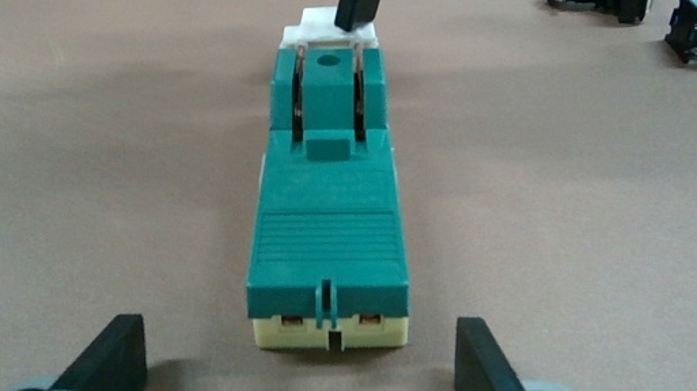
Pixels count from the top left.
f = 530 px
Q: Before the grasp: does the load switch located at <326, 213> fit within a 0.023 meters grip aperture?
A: no
